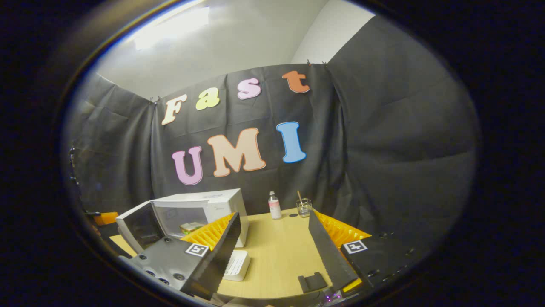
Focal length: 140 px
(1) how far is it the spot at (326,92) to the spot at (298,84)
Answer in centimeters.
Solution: about 23.9 cm
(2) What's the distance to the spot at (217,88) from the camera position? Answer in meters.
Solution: about 0.980 m
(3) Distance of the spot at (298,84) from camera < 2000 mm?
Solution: yep
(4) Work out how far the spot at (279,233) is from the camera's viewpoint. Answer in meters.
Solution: about 0.536 m
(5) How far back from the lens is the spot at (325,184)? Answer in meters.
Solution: about 0.893 m
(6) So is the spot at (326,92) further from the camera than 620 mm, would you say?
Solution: yep
